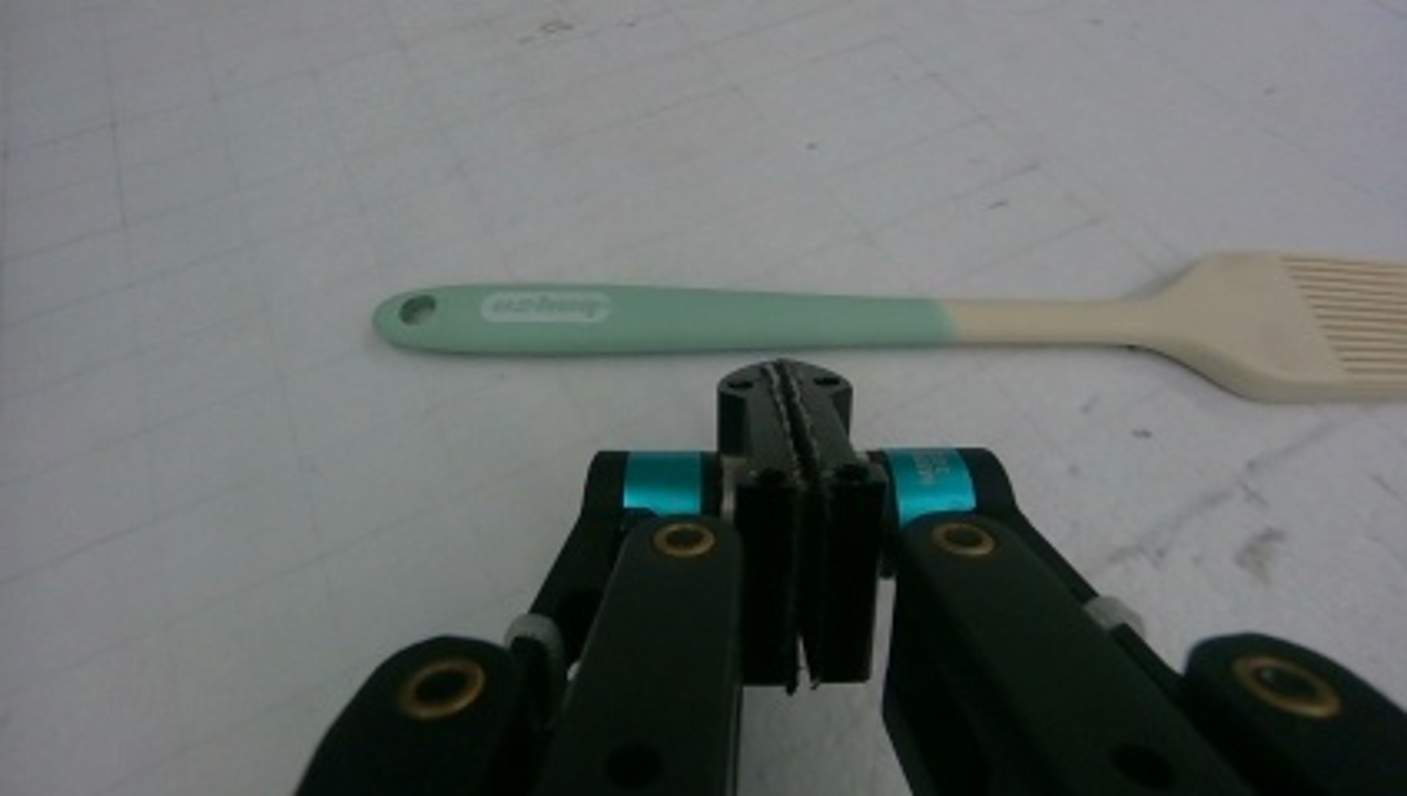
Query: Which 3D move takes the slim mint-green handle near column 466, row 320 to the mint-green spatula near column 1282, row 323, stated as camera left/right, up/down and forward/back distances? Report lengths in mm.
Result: right: 155 millimeters / down: 0 millimeters / forward: 2 millimeters
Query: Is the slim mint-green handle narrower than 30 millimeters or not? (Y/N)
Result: Y
